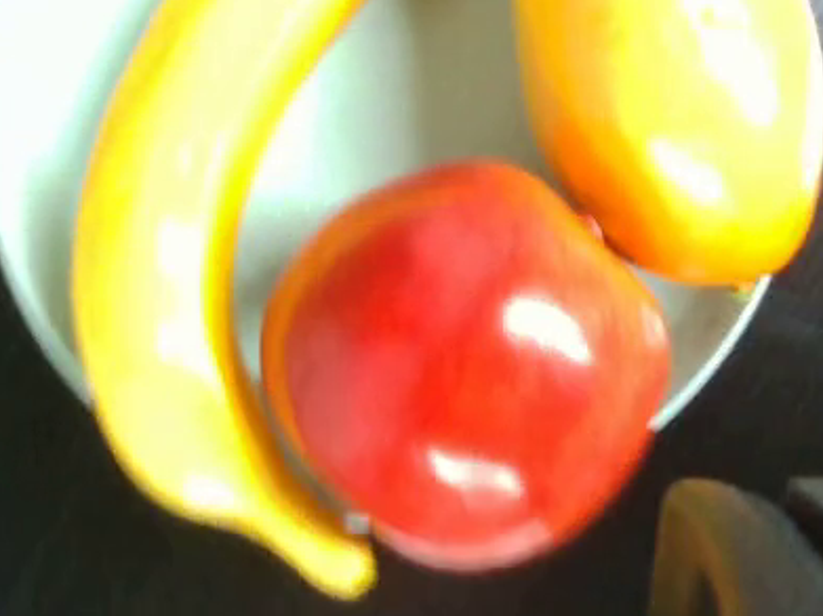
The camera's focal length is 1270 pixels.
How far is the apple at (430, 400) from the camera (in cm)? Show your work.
Physical size: about 7.1 cm
Edge pixels: (337, 494), (595, 236)
Size in pixels = sqrt((595 - 337)^2 + (494 - 236)^2) = 365 px
Distance from the camera = focal length * physical size / size in pixels = 1270 * 7.1 / 365 = 24.7 cm
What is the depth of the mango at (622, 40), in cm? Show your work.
Physical size: about 5.4 cm
Edge pixels: (520, 52), (812, 18)
Size in pixels = sqrt((812 - 520)^2 + (52 - 18)^2) = 294 px
Distance from the camera = focal length * physical size / size in pixels = 1270 * 5.4 / 294 = 23.3 cm
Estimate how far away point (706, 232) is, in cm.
24.6
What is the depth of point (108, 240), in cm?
27.6
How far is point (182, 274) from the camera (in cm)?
27.4
